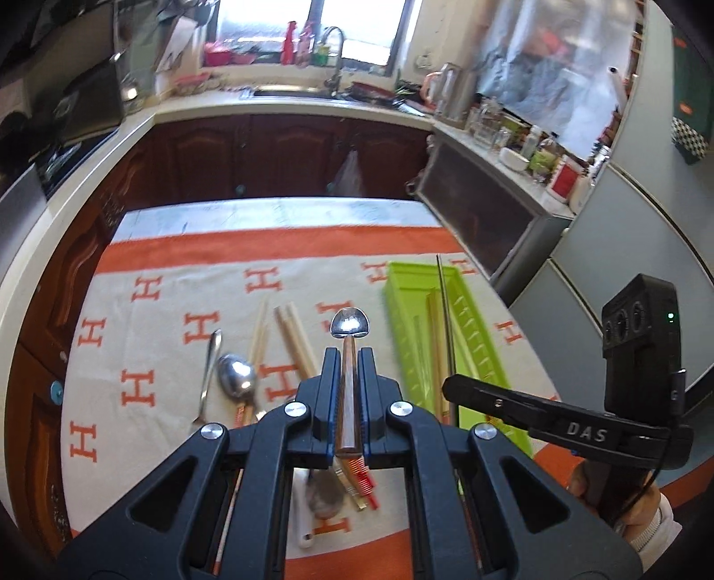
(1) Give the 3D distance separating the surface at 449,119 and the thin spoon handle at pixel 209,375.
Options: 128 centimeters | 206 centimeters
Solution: 128 centimeters
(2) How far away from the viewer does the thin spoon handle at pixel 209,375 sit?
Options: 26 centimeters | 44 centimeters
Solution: 26 centimeters
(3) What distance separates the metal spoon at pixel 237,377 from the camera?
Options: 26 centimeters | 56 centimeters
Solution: 26 centimeters
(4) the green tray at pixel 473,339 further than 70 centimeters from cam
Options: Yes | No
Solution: No
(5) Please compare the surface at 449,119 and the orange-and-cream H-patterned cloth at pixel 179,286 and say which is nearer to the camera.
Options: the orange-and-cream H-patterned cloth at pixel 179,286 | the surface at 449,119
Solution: the orange-and-cream H-patterned cloth at pixel 179,286
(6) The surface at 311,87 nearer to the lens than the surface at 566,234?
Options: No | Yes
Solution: No
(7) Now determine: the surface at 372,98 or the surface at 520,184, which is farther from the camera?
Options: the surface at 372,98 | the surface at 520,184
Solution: the surface at 372,98
